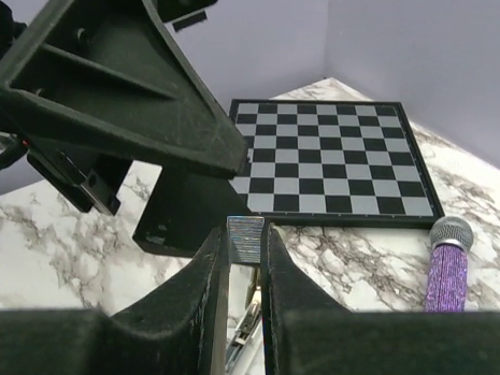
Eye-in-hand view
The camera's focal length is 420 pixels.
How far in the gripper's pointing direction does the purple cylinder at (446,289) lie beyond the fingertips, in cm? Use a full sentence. To be level with the purple cylinder at (446,289), the gripper must still advance 12.2 cm.
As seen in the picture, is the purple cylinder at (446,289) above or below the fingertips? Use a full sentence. The purple cylinder at (446,289) appears below the fingertips in the picture.
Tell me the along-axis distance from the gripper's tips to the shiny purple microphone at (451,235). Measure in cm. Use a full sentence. Along the gripper's pointing direction, the shiny purple microphone at (451,235) lies ahead of the fingertips by 19.4 cm.
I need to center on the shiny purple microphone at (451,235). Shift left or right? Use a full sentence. To center on the shiny purple microphone at (451,235), the arm must translate right.
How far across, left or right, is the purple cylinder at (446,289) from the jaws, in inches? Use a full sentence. The left-right offset of the purple cylinder at (446,289) with respect to the end effector is 8.0 in right.
